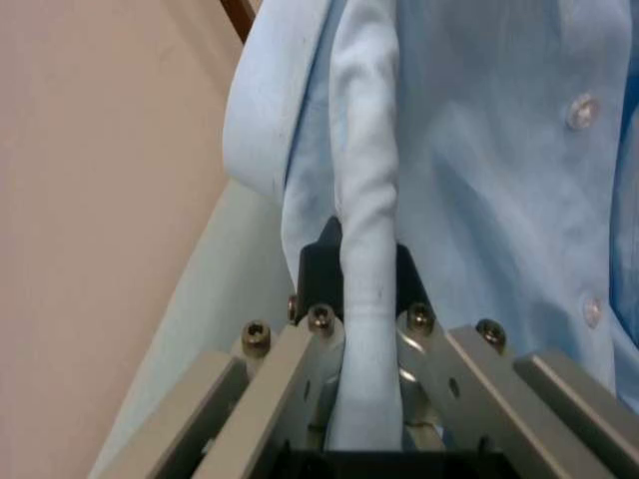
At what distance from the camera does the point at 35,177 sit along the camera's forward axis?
1.323 ft

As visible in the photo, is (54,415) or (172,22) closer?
(54,415)

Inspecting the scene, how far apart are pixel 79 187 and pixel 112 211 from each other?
0.152 feet

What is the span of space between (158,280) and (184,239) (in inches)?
2.83

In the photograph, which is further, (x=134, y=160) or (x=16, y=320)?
(x=134, y=160)

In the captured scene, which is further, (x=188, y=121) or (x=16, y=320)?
(x=188, y=121)

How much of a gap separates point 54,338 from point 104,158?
19.8 centimetres

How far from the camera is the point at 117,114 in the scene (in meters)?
0.491

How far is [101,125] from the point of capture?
0.472 m

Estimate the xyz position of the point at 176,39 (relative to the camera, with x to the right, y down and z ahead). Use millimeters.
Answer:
(-258, -276, 588)

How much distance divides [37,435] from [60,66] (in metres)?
0.355

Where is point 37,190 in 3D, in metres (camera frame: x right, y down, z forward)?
(-0.352, -0.048, 0.403)

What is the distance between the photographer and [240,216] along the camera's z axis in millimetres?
581

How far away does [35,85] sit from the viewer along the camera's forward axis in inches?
16.30

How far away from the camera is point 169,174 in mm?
552

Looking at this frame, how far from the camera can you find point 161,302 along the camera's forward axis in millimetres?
512

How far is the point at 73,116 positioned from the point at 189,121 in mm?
184

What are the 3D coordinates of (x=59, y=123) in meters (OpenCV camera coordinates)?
(-0.347, -0.119, 0.431)

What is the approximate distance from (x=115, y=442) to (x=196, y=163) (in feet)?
1.172

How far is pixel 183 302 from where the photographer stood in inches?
19.66

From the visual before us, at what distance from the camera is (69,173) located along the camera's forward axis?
43.4cm
